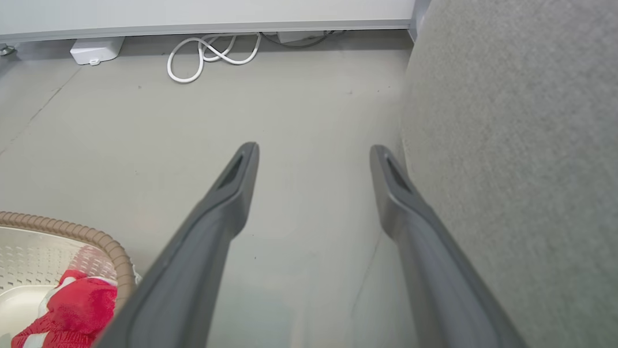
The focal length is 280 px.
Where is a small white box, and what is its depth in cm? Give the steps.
Location: (96, 50)
Endpoints: (70, 53), (119, 50)
Apparent size = √((119 - 70)² + (53 - 50)²) = 49 px
Physical size ≈ 10.2 cm
Distance from the camera = focal length · physical size / apparent size = 280 · 10.2 / 49 = 58.3 cm
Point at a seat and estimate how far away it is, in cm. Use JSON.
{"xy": [555, 134], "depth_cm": 10.5}
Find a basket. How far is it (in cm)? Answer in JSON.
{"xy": [64, 229], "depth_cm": 21.1}
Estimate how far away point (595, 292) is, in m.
0.08
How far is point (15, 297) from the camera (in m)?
0.31
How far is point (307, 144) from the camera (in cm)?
46.5
